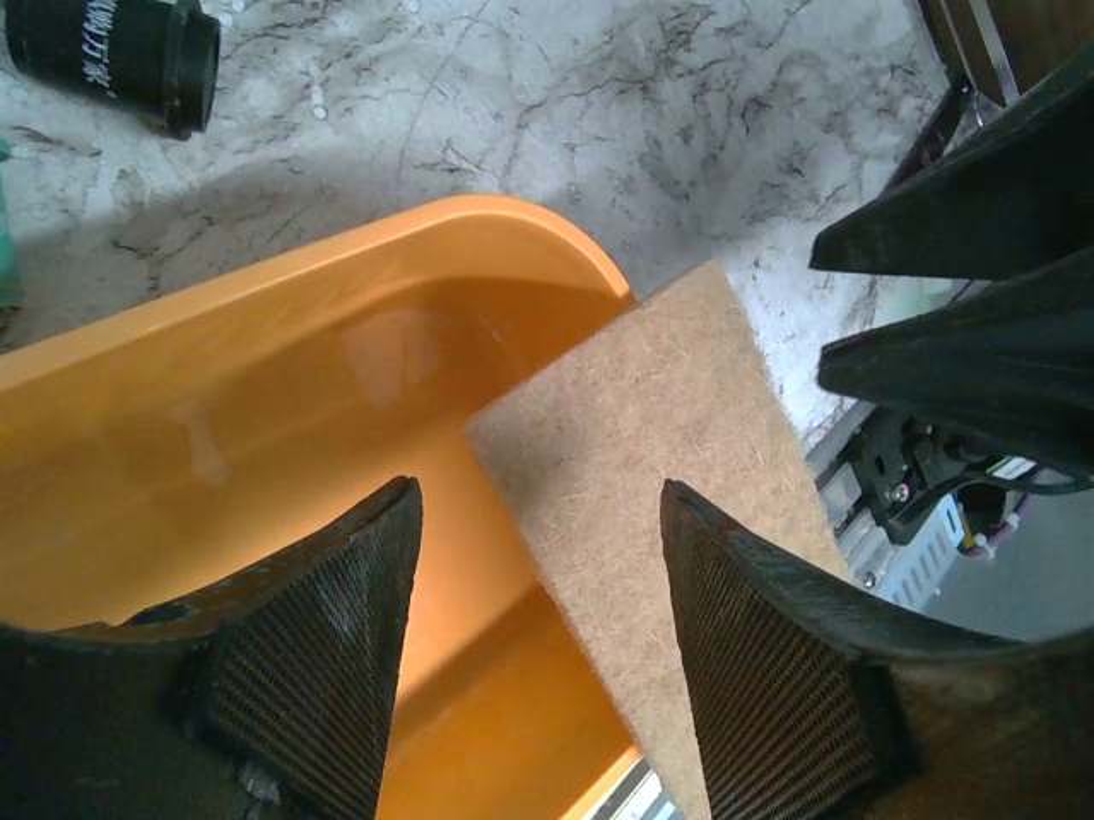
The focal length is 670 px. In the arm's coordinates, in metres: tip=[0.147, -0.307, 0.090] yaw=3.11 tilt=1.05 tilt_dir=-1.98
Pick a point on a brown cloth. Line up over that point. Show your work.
Brown cloth: at (667, 397)
Going straight down, the gripper lands at: (490, 490)
Gap right in the image ≈ 0.055 m
Gap up in the image ≈ 0.025 m
Image right, in the arm's axes = (cos(yaw), sin(yaw)) = (cos(3.11), sin(3.11)) = (-1.000, 0.032)
Image up, in the arm's axes = (-sin(yaw), cos(yaw)) = (-0.032, -1.000)
Move = gap right × image right + gap up × image up = 0.055 × (-1.000, 0.032) + 0.025 × (-0.032, -1.000) = (-0.056, -0.023) m
New position = tip + move = (0.147, -0.307) + (-0.056, -0.023) = (0.091, -0.330) m
Distance to move = √((-0.056)² + (-0.023)²) = 0.061 m
Lined up before moving (within 0.02 m)? 0.061 ≥ 0.02, so no
